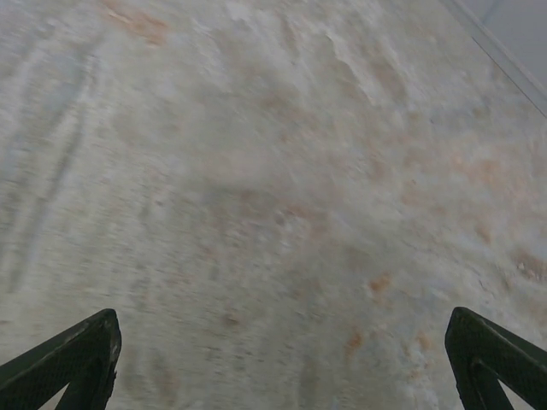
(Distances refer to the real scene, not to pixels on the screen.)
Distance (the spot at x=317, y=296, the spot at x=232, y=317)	0.04 metres
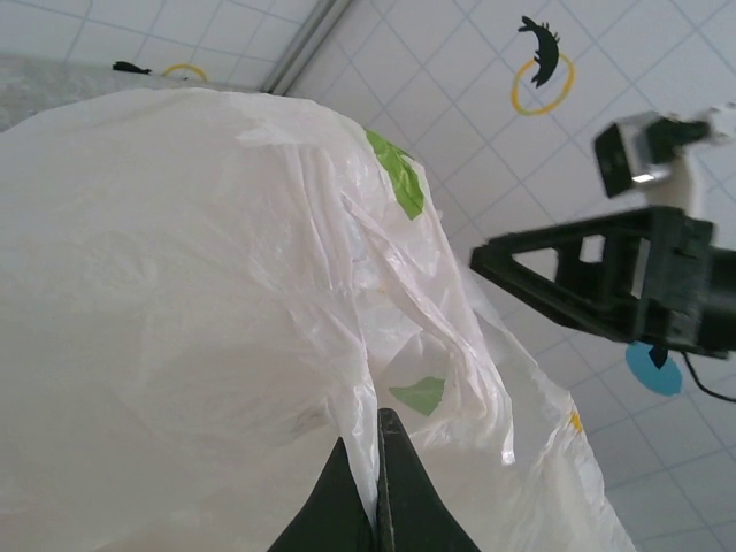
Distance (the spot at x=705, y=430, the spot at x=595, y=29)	0.52 metres
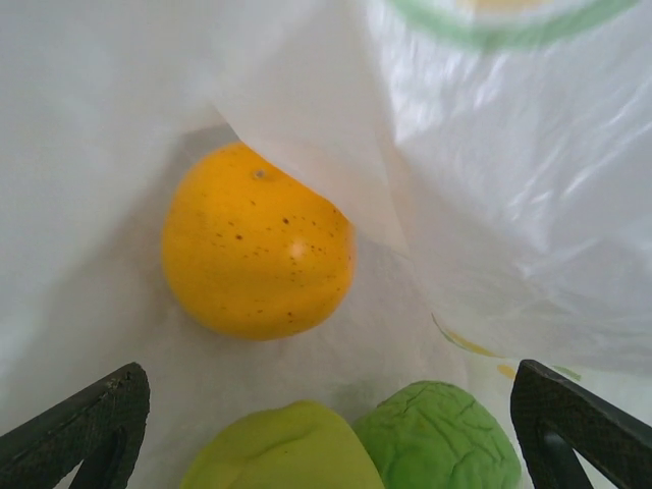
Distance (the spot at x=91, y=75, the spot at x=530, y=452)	0.23 metres
